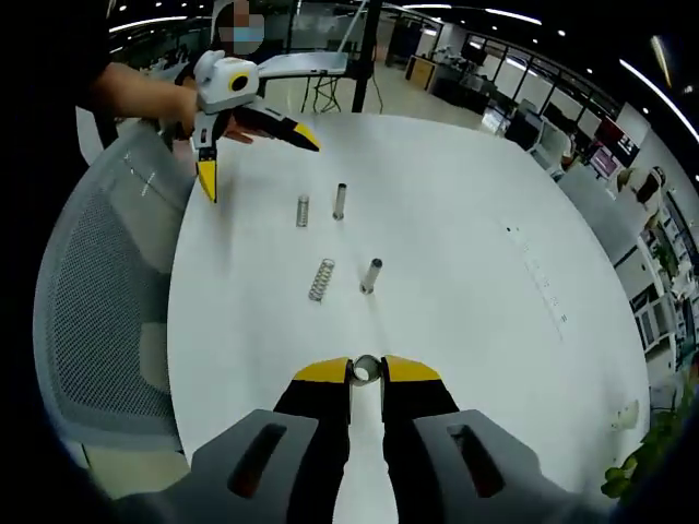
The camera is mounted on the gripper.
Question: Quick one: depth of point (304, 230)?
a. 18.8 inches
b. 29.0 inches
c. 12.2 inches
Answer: c. 12.2 inches

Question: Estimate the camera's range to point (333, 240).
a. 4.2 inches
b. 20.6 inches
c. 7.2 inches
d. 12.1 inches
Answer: d. 12.1 inches

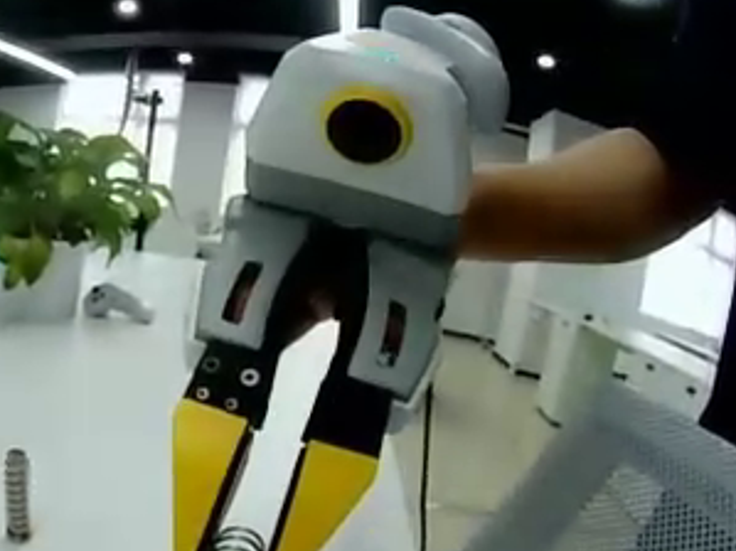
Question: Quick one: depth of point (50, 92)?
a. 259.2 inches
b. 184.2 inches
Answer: b. 184.2 inches

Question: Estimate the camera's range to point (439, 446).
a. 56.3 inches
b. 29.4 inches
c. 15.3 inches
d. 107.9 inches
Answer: d. 107.9 inches

